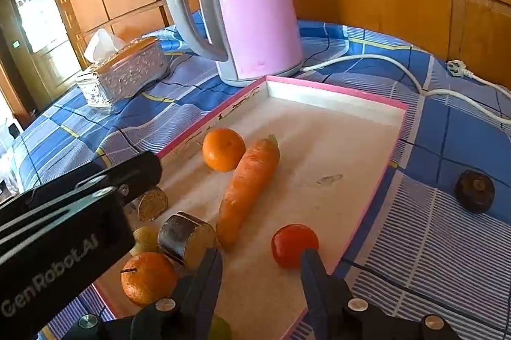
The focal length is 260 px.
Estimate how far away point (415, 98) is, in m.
0.265
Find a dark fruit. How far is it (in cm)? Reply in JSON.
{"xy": [474, 192], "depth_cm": 16.6}
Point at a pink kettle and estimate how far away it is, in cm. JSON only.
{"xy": [241, 6], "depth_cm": 28.6}
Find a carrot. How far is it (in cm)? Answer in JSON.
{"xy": [249, 183], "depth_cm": 20.1}
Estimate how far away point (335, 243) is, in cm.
17.6
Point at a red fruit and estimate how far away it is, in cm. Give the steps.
Pixel: (294, 245)
Edge pixels: (275, 261), (310, 228)
Size in the image = √((310 - 275)² + (261 - 228)²) = 48 px
Real size ≈ 3.0 cm
Depth = focal length × real size / size in the image = 260 × 3.0 / 48 = 16.2 cm
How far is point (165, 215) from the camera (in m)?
0.219
